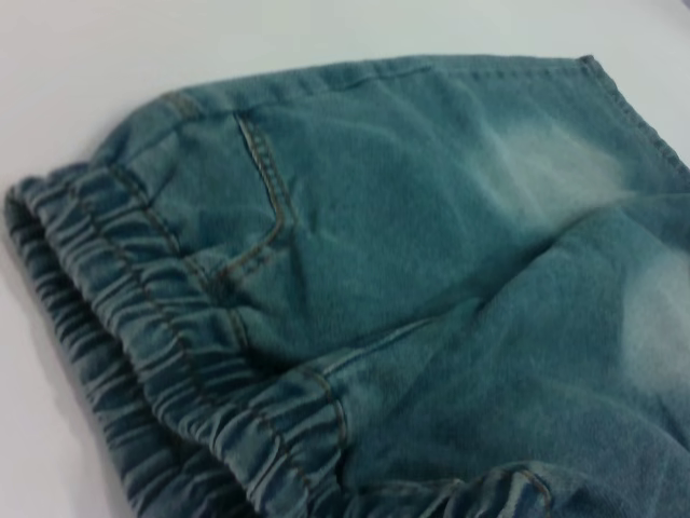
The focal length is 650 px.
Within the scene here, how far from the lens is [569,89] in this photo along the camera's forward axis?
514 mm

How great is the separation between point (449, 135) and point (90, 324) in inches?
9.49

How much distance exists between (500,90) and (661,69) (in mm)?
284

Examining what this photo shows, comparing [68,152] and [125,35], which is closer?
[68,152]

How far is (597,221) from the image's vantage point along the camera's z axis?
14.25 inches

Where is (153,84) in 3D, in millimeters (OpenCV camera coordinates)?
(-85, -83, 307)

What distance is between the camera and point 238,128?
30.3 cm

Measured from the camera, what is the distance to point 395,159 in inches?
13.55

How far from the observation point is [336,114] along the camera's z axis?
1.132ft

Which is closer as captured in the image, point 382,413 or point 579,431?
point 382,413

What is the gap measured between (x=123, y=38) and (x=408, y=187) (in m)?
0.155

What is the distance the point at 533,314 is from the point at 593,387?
0.043 m

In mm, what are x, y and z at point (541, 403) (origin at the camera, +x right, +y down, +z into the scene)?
(87, 60, 282)

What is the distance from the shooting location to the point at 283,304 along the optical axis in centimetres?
25.1

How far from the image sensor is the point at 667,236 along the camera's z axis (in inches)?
15.91

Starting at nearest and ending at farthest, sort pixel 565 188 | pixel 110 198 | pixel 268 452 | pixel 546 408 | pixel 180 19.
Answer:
1. pixel 268 452
2. pixel 110 198
3. pixel 546 408
4. pixel 180 19
5. pixel 565 188

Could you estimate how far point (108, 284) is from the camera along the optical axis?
0.222m

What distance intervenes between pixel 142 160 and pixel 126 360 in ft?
0.287

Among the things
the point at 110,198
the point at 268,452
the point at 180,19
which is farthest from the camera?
the point at 180,19

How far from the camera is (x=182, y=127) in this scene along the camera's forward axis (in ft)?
0.932

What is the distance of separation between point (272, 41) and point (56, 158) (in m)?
0.155

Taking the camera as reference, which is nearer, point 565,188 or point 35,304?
point 35,304

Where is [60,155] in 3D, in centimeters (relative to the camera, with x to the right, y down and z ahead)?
(-10.9, -4.2, 26.2)
